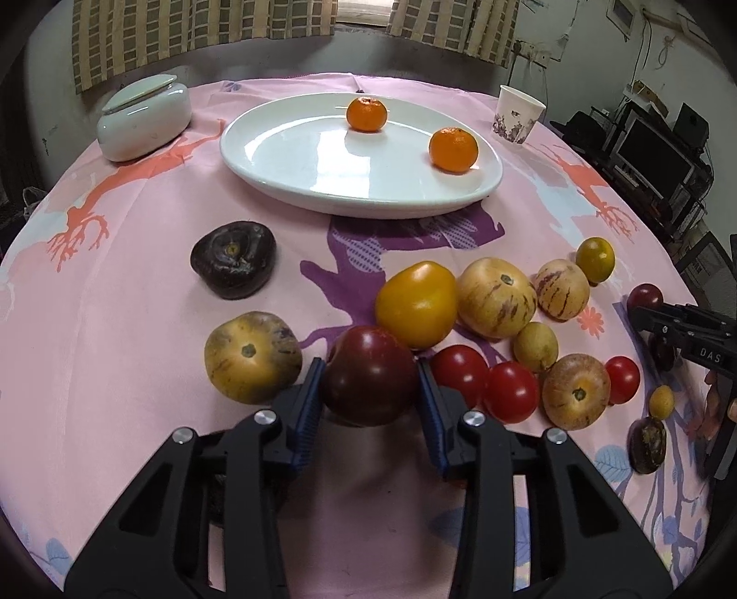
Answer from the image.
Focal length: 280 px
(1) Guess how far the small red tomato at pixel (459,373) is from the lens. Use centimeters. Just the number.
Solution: 10.9
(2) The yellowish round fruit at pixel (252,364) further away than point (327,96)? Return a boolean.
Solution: False
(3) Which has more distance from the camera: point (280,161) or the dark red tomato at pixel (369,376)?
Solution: point (280,161)
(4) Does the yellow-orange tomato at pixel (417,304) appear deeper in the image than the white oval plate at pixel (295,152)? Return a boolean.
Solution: False
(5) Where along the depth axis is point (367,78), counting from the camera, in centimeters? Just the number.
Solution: 43.7
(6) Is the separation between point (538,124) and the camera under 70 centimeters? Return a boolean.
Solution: True
